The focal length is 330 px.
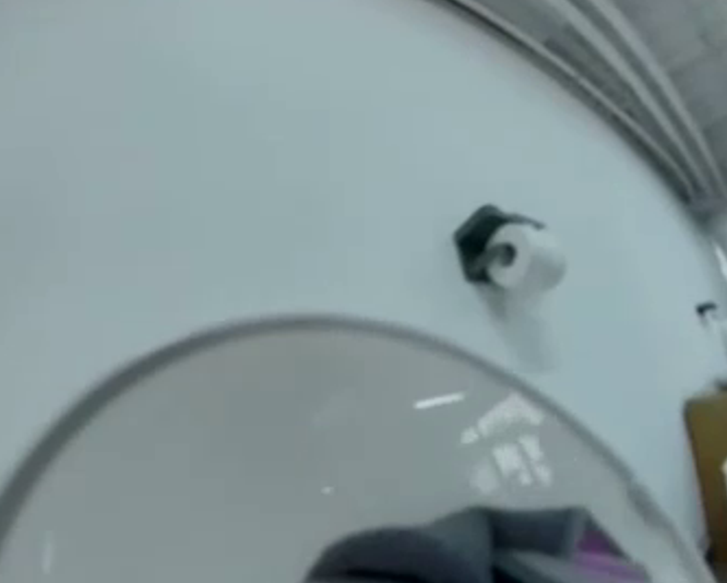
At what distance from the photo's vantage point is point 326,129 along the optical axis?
0.596 meters

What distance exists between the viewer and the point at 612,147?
1640mm

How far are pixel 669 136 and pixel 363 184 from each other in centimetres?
288.1

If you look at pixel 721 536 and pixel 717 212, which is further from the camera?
pixel 717 212

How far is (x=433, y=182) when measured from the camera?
64.3cm

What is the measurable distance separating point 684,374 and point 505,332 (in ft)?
3.283

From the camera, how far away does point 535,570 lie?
2.47 inches

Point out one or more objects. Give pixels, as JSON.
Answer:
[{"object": "cloth", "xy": [481, 570]}, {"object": "lid", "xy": [186, 485]}]

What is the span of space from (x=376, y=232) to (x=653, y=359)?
92.5 centimetres

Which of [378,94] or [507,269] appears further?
[378,94]

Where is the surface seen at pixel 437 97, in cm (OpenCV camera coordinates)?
(16.0, -51.0, 83.4)

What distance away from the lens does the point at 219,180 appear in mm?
467

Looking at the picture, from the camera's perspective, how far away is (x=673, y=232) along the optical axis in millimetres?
1617

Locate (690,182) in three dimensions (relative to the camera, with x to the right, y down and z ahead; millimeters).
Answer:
(3096, -1402, 2356)

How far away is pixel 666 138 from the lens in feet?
6.513

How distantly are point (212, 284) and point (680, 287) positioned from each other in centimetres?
193.6

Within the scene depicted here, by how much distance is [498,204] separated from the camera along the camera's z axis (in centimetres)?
70.8

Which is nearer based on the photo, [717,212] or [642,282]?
[642,282]
